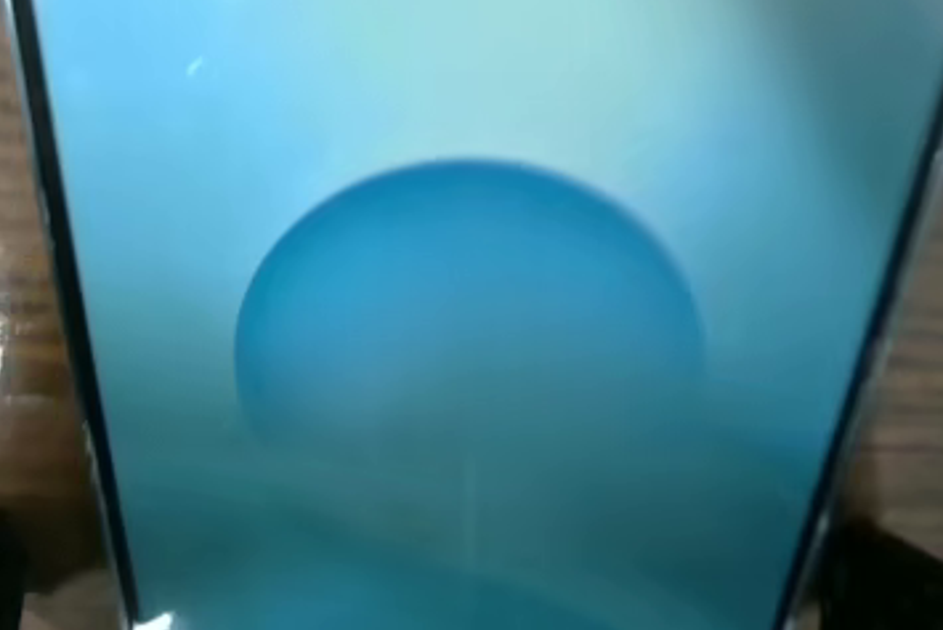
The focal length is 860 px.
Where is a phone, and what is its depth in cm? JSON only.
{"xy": [503, 65], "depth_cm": 6.4}
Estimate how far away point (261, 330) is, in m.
0.07
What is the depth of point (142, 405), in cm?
7.9
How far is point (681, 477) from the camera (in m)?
0.08
